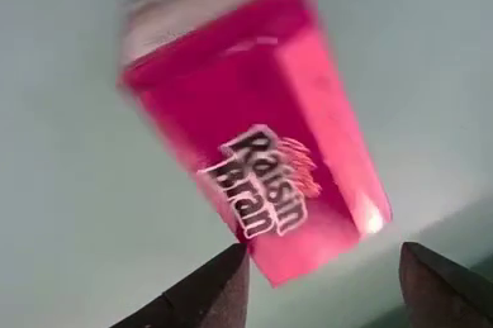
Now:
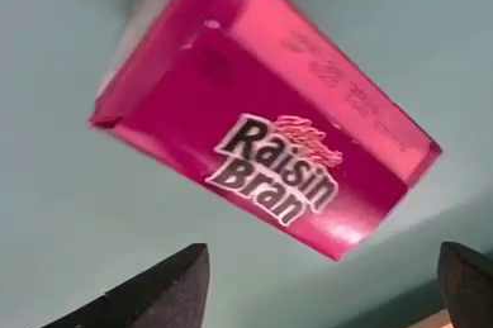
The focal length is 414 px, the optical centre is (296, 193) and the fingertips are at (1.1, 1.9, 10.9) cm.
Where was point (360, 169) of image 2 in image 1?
[330, 206]
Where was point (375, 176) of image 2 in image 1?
[339, 215]
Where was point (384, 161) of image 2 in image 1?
[348, 203]
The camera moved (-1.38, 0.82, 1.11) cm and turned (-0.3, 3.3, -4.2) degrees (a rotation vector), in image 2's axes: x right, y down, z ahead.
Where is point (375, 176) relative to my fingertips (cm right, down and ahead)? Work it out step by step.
Match in image 1: (339, 215)
Lens distortion: small
With the camera's turn undone = (339, 215) rotated by (0.3, -3.3, 4.2) degrees = (313, 215)
Parallax in x = 313 − 375 = -62 px
Pixels from centre = 313 − 296 = 17 px
Depth = (focal length × move right − pixels from centre × move ahead) ÷ parallax = (414 × (-1.38) − 17 × 1.11) ÷ (-62) = (-571.32 − 18.87) ÷ (-62) = -590.19 ÷ (-62) = 9.5 cm
Right of the camera = (x − centre x) × depth ÷ focal length = (375 − 296) × 9.5 ÷ 414 = 1.8 cm
Down from the camera = (y − centre y) × depth ÷ focal length = (176 − 193) × 9.5 ÷ 414 = -0.4 cm
Offset = (right, down, depth) − fingertips = (1.8, -0.4, 9.5) − (1.1, 1.9, 10.9) = (0.7, -2.3, -1.4) cm
Between the fingers? no
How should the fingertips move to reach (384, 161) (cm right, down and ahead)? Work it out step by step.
Match in image 1: (348, 203)
Lens distortion: small
With the camera's turn undone = (348, 203) rotated by (0.3, -3.3, 4.2) degrees = (323, 204)
Parallax in x = 323 − 384 = -61 px
Pixels from centre = 323 − 296 = 27 px
Depth = (focal length × move right − pixels from centre × move ahead) ÷ parallax = (414 × (-1.38) − 27 × 1.11) ÷ (-61) = (-571.32 − 29.97) ÷ (-61) = -601.29 ÷ (-61) = 9.9 cm
Right of the camera = (x − centre x) × depth ÷ focal length = (384 − 296) × 9.9 ÷ 414 = 2.1 cm
Down from the camera = (y − centre y) × depth ÷ focal length = (161 − 193) × 9.9 ÷ 414 = -0.8 cm
Offset = (right, down, depth) − fingertips = (2.1, -0.8, 9.9) − (1.1, 1.9, 10.9) = (1.0, -2.7, -1.0) cm
Between the fingers? no
